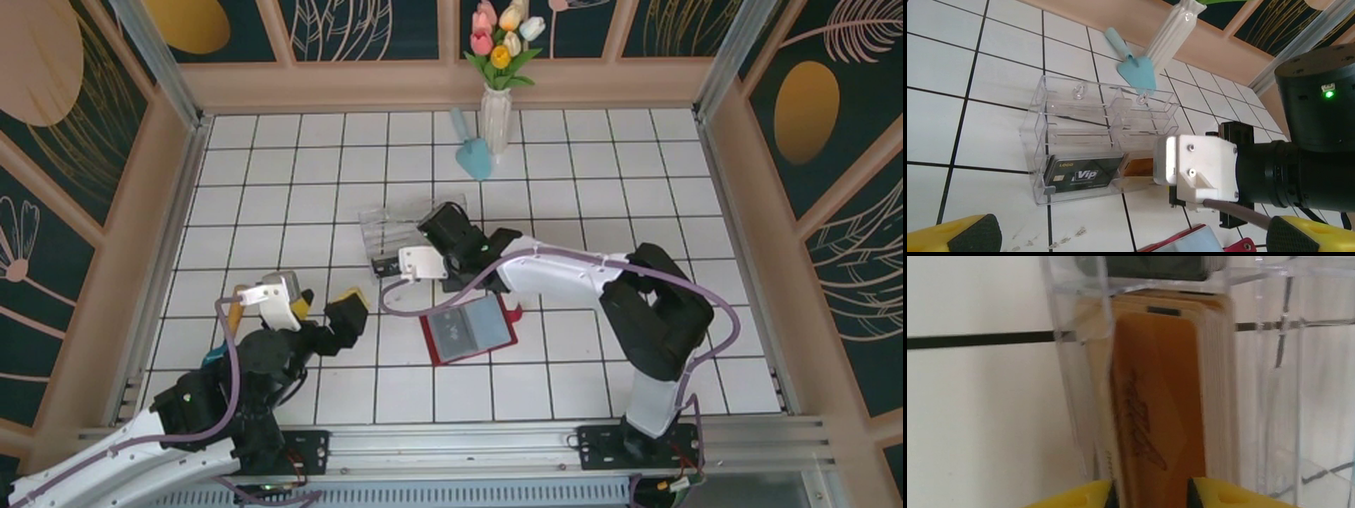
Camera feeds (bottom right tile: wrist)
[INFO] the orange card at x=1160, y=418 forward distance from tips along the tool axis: 2.8 centimetres
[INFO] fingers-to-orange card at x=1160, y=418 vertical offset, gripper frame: up: 0.3 centimetres
